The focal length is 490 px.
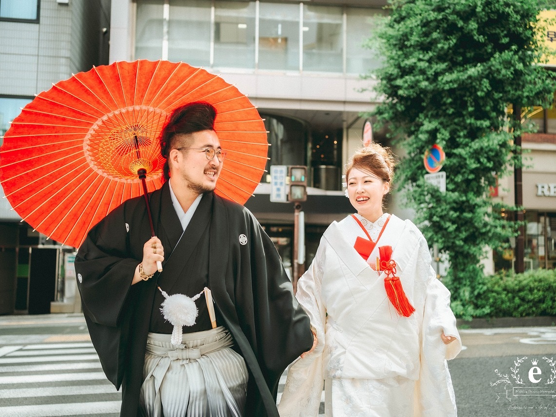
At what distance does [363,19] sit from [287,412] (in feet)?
47.4

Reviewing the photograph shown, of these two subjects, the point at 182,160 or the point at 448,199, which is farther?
the point at 448,199

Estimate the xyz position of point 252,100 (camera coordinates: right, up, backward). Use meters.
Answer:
(-0.76, 3.24, -14.64)

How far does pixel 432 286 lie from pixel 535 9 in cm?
969

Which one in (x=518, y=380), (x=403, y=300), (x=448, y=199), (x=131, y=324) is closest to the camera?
(x=131, y=324)

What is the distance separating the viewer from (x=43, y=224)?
2283 mm

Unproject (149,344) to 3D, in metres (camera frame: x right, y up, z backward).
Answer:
(-0.55, -0.59, -2.11)

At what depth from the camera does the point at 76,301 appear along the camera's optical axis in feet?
46.8

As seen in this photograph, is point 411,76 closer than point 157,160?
No

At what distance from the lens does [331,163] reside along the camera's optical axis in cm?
1661

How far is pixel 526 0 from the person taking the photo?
33.0 ft

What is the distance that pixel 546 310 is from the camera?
11.1 m

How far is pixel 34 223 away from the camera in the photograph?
226 cm

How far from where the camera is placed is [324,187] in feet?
53.4

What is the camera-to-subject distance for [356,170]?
2.87 metres

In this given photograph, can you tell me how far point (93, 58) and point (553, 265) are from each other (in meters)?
16.3

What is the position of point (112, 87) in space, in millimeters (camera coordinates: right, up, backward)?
(-725, 530, -2139)

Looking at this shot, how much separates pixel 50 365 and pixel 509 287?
9247 millimetres

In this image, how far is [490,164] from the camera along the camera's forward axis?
1012 centimetres

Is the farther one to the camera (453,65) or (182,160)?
(453,65)

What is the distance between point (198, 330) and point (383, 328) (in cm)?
114

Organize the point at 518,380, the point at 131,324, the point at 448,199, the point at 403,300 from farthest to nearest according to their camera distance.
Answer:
the point at 448,199, the point at 518,380, the point at 403,300, the point at 131,324

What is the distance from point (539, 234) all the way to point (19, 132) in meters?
16.3
